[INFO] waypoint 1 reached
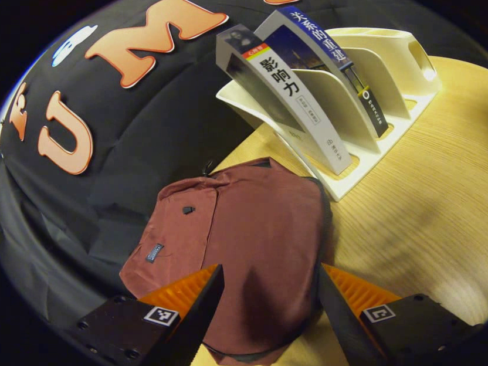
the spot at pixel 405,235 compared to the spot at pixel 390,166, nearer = spot at pixel 405,235
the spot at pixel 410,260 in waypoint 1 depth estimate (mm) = 97
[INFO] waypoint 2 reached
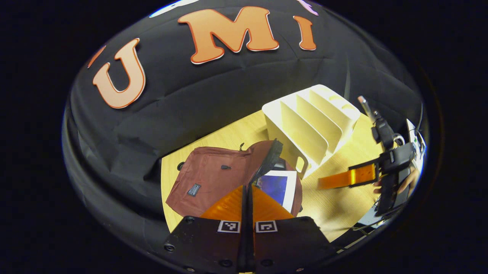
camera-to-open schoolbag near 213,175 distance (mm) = 390
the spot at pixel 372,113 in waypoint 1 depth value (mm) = 194
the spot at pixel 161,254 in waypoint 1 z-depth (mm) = 316
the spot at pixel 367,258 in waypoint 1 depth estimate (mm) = 131
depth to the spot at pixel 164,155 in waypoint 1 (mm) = 560
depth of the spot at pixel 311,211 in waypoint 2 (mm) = 268
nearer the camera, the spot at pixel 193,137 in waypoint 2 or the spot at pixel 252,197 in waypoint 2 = spot at pixel 252,197 in waypoint 2
